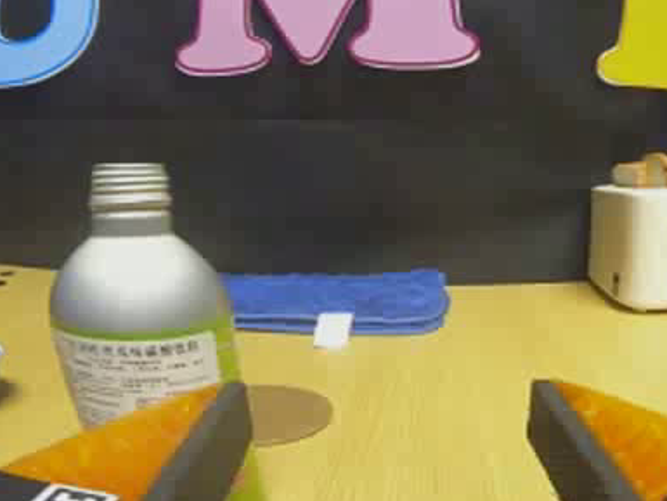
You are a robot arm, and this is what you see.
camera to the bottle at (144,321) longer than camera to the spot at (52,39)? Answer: No
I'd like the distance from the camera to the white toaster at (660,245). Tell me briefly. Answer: Around 462 mm.
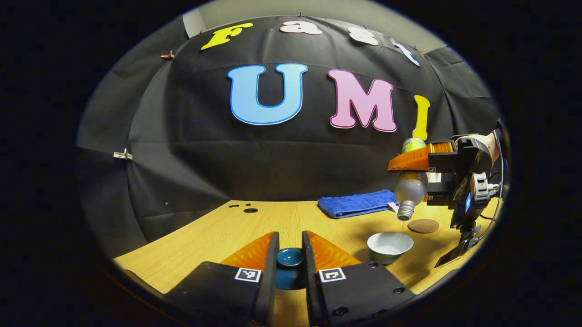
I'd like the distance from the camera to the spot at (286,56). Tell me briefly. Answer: Around 465 mm.
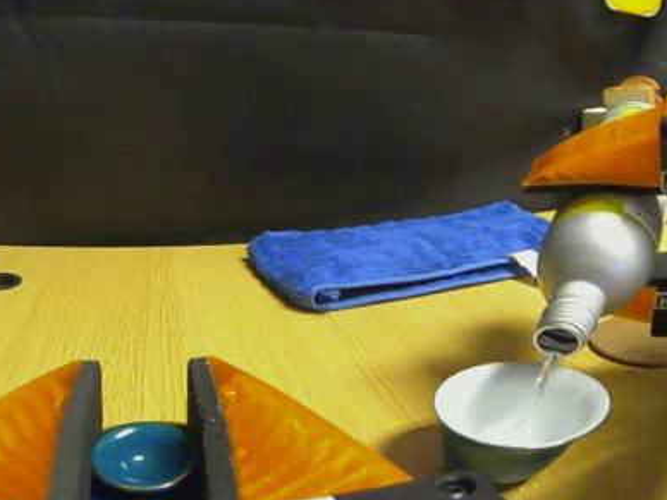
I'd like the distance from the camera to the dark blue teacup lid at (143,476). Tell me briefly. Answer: Around 106 mm.
